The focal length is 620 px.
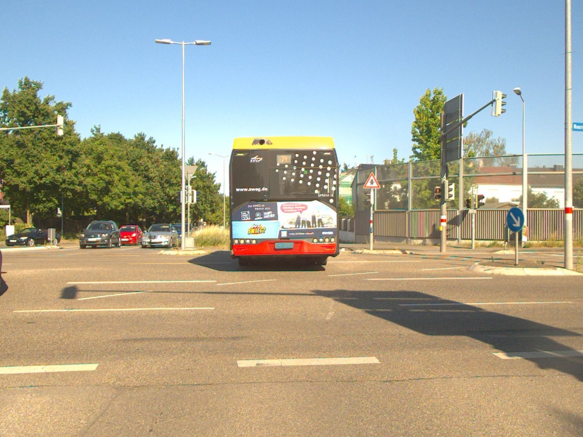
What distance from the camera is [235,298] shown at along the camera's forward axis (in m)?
10.5

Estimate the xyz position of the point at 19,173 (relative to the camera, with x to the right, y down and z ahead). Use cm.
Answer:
(-2355, -369, 5389)

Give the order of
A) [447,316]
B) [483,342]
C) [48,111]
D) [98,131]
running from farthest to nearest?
[98,131], [48,111], [447,316], [483,342]

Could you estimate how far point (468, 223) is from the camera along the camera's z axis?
38525mm

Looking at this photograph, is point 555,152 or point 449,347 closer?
point 449,347

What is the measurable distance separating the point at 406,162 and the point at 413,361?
36.9 metres

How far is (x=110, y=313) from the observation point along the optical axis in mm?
9220

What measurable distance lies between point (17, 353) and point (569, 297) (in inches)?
345

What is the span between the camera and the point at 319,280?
13.0 metres

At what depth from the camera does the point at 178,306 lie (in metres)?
9.75

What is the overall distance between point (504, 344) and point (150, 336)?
13.8ft

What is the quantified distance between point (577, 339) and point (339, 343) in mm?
2909

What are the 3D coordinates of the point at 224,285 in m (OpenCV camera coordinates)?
(-1.31, 1.26, 12.23)

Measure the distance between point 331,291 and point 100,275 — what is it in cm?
567

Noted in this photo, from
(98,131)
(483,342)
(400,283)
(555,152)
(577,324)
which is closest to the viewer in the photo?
(483,342)

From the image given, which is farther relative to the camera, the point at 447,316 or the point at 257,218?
the point at 257,218

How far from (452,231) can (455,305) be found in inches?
1202

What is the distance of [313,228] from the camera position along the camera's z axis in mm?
13874

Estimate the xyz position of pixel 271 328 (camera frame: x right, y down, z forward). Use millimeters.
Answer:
(-255, 1370, 8109)

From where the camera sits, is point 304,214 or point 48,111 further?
point 48,111

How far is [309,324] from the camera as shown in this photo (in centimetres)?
829

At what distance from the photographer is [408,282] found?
1286 centimetres

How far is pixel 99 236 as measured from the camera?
122 ft
